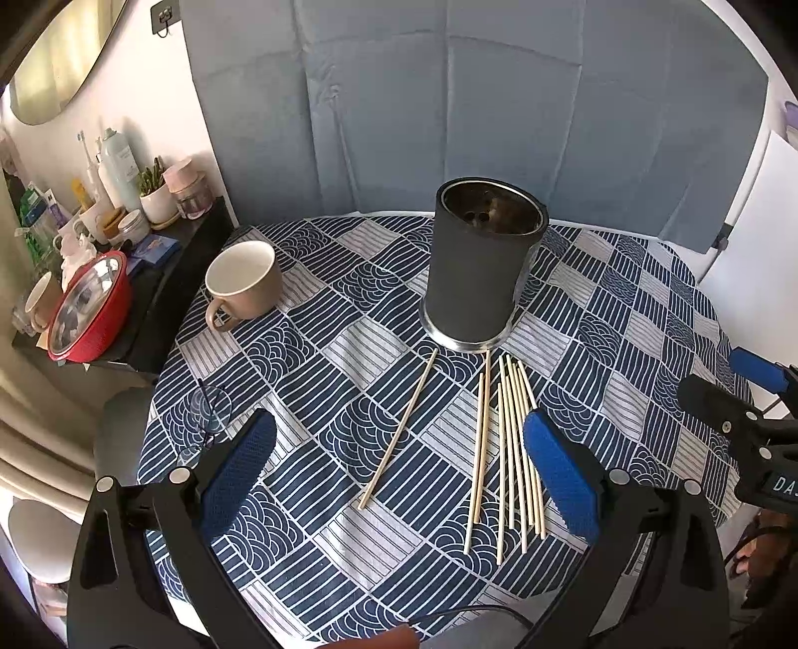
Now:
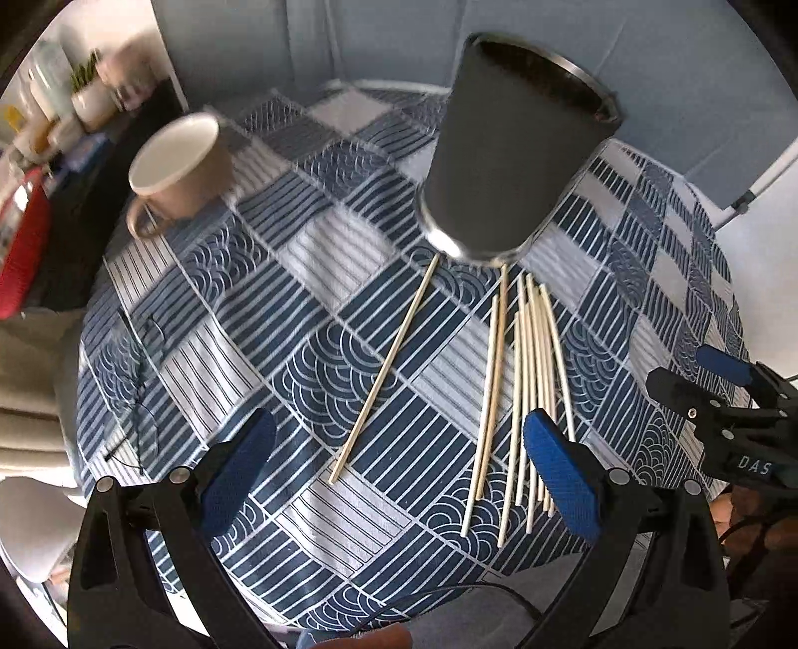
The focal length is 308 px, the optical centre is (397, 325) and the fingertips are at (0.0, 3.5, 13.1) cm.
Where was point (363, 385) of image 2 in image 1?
[385, 440]
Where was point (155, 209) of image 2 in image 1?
[226, 310]
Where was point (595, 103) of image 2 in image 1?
[534, 214]
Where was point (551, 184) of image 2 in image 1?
[505, 292]
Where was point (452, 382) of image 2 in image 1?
[451, 435]
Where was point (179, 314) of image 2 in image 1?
[246, 388]
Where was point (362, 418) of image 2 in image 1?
[384, 462]
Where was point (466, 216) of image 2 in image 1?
[454, 318]
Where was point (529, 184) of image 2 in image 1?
[488, 290]
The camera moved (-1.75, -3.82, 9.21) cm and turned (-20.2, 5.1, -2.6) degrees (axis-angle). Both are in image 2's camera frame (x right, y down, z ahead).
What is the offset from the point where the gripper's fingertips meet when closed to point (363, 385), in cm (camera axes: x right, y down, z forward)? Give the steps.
Match in image 1: (385, 440)
Lens distortion: too large to triangulate
Estimated depth ≈ 21.8 cm
Right of the camera = (x - centre x) * depth / focal length = (363 - 397) * 21.8 / 308 = -2.4 cm
Down from the camera = (y - centre y) * depth / focal length = (385 - 325) * 21.8 / 308 = 4.2 cm
Offset = (right, down, depth) - fingertips = (-2.4, 4.2, 21.8) - (0.0, 3.5, 13.1) = (-2.4, 0.7, 8.7) cm
Would closing now pinch that exact spot? no
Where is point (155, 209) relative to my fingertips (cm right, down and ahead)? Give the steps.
Match in image 1: (226, 310)
Lens distortion: too large to triangulate
Estimated depth ≈ 19.9 cm
Right of the camera ≈ -21.9 cm
Down from the camera ≈ -10.5 cm
Offset = (right, down, depth) - fingertips = (-21.9, -10.5, 19.9) - (0.0, 3.5, 13.1) = (-21.9, -14.0, 6.8) cm
Would closing now pinch that exact spot? no
